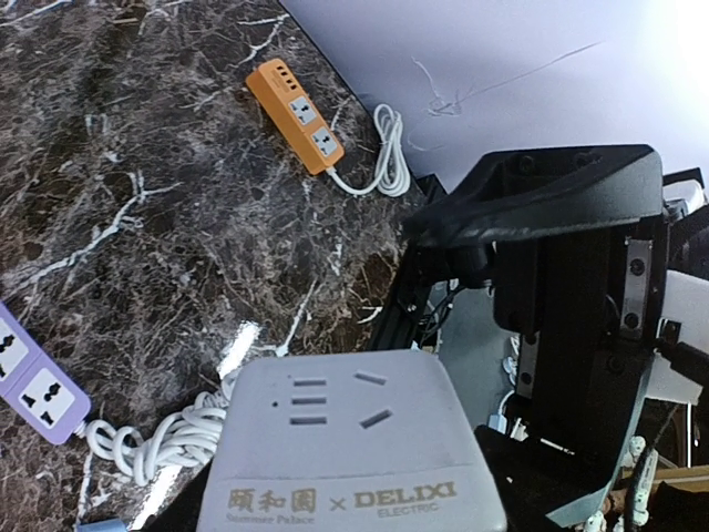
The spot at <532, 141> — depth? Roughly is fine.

approx. 0.60 m

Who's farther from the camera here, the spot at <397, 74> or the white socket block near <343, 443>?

the spot at <397, 74>

